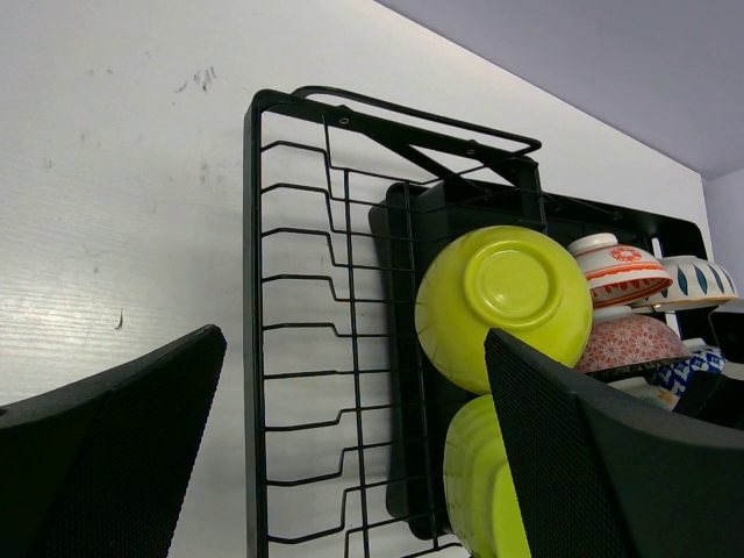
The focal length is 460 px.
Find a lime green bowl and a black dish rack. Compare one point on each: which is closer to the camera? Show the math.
Lime green bowl: pixel (507, 278), depth ≈ 25.0 cm
Black dish rack: pixel (416, 214), depth ≈ 37.3 cm
Depths: 25.0 < 37.3
Answer: lime green bowl
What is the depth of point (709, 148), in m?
0.741
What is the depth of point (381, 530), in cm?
38.6
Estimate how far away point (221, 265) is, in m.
0.364
